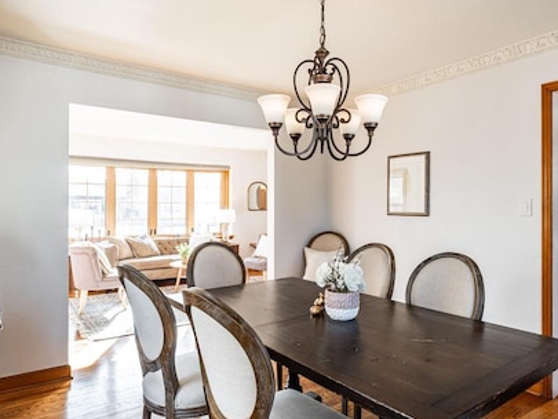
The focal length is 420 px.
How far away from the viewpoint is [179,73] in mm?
3569

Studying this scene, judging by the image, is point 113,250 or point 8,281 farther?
point 113,250

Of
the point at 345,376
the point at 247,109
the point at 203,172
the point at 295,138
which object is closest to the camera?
the point at 345,376

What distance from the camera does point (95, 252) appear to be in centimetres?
537

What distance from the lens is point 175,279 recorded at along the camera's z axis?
23.4ft

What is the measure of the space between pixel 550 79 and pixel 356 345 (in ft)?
7.47

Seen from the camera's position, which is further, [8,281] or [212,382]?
[8,281]

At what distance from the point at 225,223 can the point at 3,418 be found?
5.62 m

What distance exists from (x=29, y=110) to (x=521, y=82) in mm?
3417

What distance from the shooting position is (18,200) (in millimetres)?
3041

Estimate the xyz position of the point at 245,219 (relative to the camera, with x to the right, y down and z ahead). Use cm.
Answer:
(-62, 20, 836)

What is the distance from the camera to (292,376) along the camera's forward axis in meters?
2.40

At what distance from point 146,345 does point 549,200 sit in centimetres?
257

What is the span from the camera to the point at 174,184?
7.99 m

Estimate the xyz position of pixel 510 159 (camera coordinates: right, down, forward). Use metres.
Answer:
(1.65, -0.36, 2.89)

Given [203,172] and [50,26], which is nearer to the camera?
[50,26]

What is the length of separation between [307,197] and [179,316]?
6.35 ft

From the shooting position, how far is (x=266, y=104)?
217 cm

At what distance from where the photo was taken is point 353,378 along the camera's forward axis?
1340 millimetres

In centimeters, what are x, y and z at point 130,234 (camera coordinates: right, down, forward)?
(-255, 44, 760)

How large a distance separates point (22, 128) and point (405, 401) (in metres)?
3.03

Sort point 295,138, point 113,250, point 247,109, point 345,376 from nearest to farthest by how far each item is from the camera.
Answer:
point 345,376, point 295,138, point 247,109, point 113,250

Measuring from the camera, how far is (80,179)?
721cm
